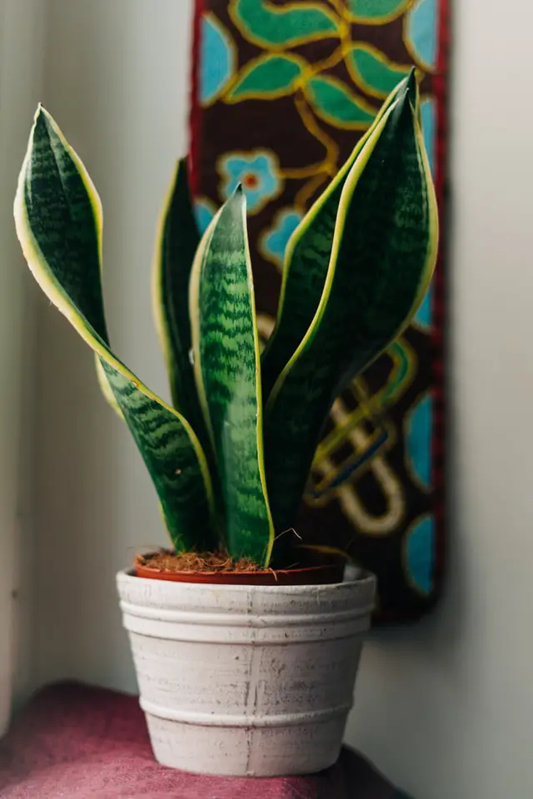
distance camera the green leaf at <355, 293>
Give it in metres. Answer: approx. 0.657 m
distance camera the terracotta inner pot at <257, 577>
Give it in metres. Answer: approx. 0.655 m
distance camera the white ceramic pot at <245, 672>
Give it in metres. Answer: approx. 0.647 m
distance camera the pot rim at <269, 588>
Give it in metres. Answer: approx. 0.646 m
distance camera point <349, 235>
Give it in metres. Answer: approx. 0.642 m
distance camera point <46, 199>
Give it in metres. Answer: approx. 0.659 m
